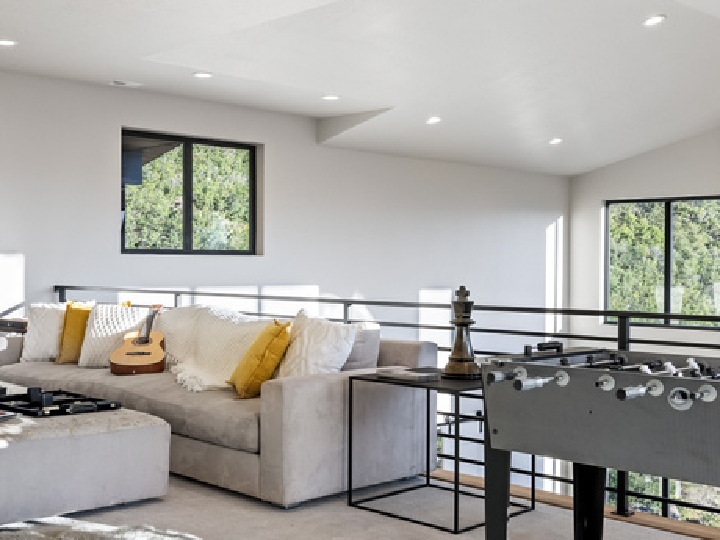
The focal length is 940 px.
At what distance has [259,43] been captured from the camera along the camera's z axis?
6.49 m

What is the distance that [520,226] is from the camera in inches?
447

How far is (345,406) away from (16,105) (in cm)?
409

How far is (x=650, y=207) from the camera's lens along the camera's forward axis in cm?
1132

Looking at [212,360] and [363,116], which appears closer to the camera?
[212,360]

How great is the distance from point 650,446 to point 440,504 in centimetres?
158

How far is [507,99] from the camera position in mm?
8314

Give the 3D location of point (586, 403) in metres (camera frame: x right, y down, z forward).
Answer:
(0.64, 0.38, 2.82)

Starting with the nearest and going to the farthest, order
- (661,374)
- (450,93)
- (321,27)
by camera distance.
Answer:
(661,374) < (321,27) < (450,93)

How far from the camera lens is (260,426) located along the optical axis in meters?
3.93

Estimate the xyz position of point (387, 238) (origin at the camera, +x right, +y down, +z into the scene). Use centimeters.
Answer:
(25, -32, 972)

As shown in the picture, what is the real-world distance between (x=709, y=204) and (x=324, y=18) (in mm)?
6202

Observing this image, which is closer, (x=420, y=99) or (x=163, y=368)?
(x=163, y=368)

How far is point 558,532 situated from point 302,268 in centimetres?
540

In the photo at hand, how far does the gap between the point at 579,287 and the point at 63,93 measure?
280 inches

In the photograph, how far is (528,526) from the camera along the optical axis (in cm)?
381

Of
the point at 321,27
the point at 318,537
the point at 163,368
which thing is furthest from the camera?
the point at 321,27

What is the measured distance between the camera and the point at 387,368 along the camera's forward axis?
436cm

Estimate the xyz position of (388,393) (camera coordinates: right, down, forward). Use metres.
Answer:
(0.12, 0.56, 4.29)

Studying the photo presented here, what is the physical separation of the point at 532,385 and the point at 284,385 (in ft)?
4.13

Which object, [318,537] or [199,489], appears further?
[199,489]

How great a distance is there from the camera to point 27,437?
3.46m

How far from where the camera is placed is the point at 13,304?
6695 millimetres
